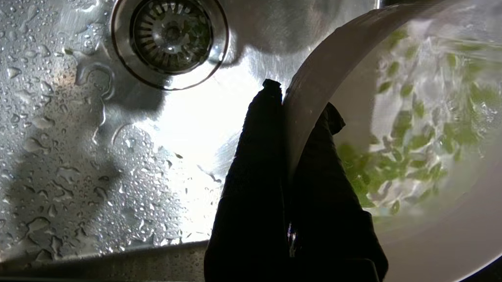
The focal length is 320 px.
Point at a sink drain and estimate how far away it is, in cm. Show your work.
Pixel: (169, 22)
Edge pixels: (111, 32), (227, 32)
Span in pixels = 227 - 111 = 116 px
Actual span: about 12.0 cm
Depth = focal length * actual span / span in pixels = 320 * 12.0 / 116 = 33.1 cm
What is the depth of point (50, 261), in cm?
40.3
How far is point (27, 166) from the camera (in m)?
0.35
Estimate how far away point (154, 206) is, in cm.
40.8
